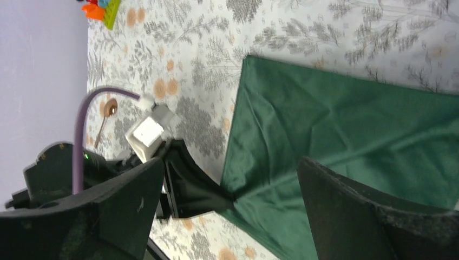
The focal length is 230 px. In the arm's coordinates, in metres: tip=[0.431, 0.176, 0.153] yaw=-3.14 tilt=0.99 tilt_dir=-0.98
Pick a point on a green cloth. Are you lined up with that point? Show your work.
Green cloth: pixel (376, 129)
Where the gripper would land if it went straight down: (316, 138)
Offset right in the image ≈ 0.058 m
Offset up in the image ≈ 0.013 m
Image right, in the arm's axes = (cos(yaw), sin(yaw)) = (cos(-3.14), sin(-3.14)) = (-1.000, -0.002)
Image up, in the arm's axes = (-sin(yaw), cos(yaw)) = (0.002, -1.000)
Move = offset right × image right + offset up × image up = 0.058 × (-1.000, -0.002) + 0.013 × (0.002, -1.000) = (-0.058, -0.013) m
Goal = tip + move = (0.431, 0.176) + (-0.058, -0.013) = (0.373, 0.163) m
Distance to move = √((-0.058)² + (-0.013)²) = 0.059 m
Lined up (within 0.02 m)? 0.059 ≥ 0.02, so no
